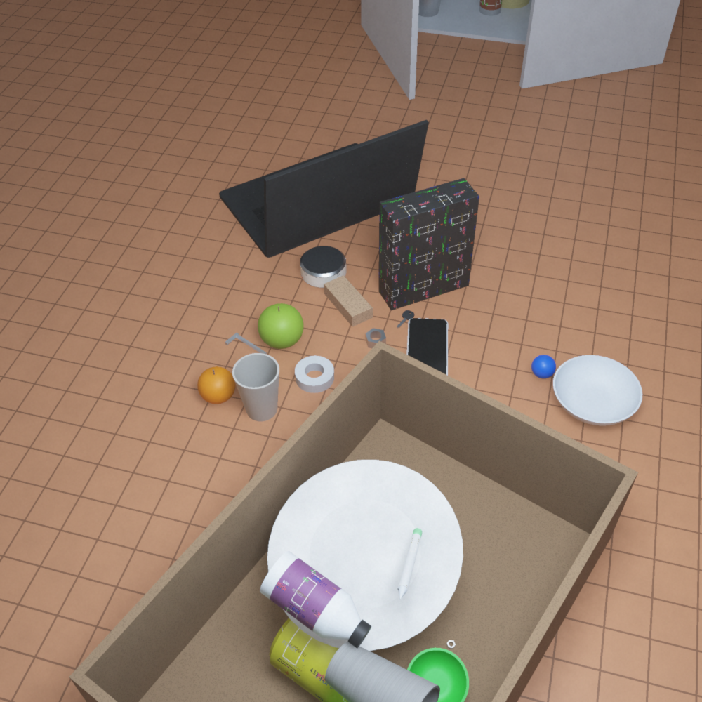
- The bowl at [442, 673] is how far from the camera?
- 1.08 metres
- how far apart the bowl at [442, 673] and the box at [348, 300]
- 0.67 metres
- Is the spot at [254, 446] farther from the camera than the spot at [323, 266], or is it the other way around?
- the spot at [323, 266]
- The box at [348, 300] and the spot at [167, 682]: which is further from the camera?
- the box at [348, 300]
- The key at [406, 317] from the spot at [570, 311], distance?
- 0.29 metres
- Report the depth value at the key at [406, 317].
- 1.51 metres
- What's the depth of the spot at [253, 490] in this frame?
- 1.08 metres
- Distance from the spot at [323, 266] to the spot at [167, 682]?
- 0.76 metres
